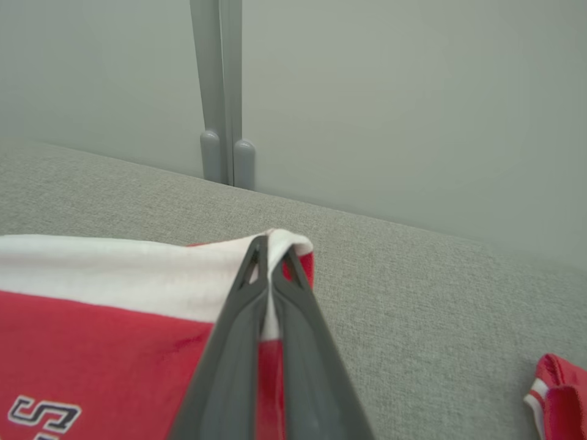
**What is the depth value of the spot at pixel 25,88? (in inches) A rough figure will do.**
22 inches, roughly.

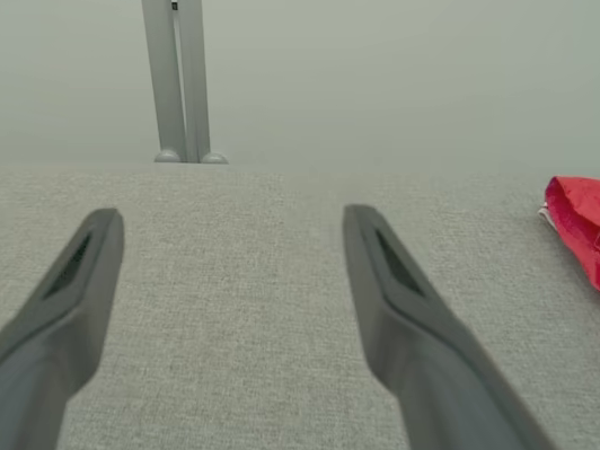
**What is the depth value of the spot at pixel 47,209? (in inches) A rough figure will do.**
15 inches, roughly.

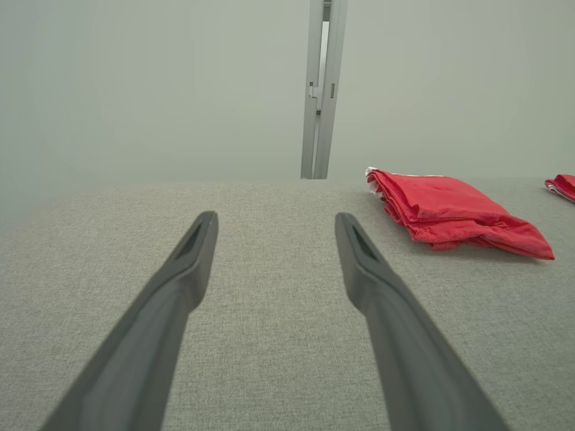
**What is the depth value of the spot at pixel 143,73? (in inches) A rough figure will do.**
26 inches, roughly.

